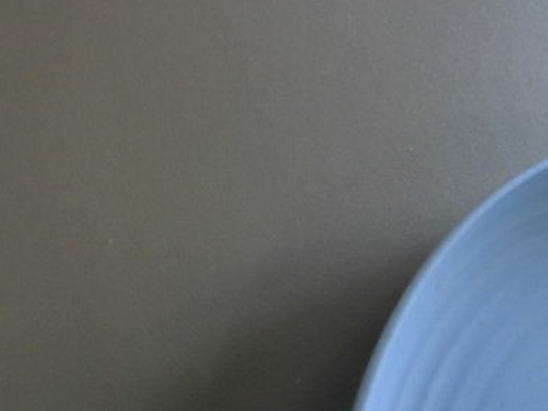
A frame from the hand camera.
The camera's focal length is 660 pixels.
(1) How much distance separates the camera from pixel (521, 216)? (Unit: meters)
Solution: 0.183 m.
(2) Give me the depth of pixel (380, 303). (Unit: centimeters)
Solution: 18.7 cm.
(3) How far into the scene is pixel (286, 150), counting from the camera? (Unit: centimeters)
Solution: 18.7 cm.
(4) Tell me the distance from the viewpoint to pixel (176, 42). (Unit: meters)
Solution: 0.183 m.
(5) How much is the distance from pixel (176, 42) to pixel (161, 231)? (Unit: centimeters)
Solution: 5.3 cm.
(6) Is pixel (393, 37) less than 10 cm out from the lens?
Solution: No.
